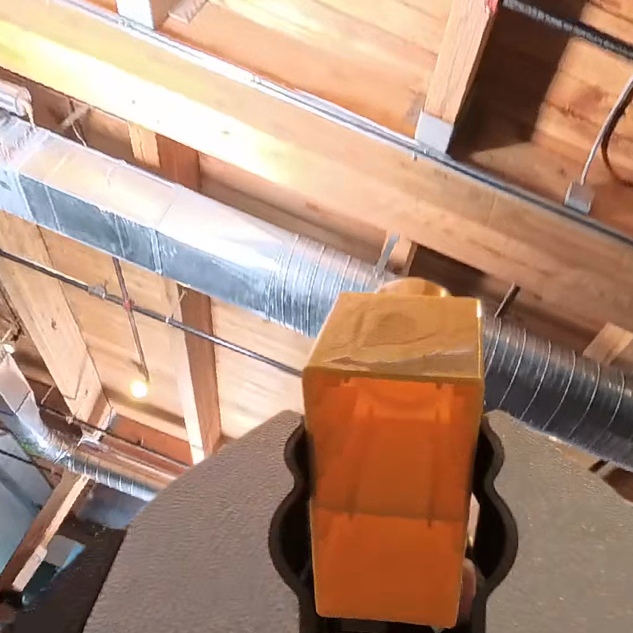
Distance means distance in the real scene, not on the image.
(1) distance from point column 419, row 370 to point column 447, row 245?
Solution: 2.677 m
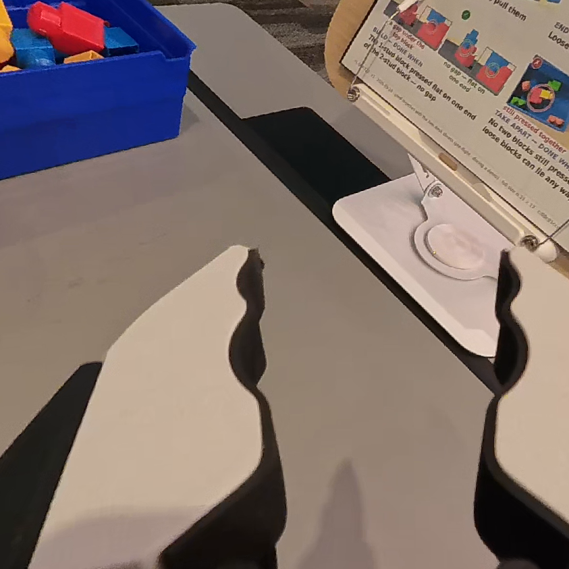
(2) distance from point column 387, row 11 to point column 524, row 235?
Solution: 0.217 m
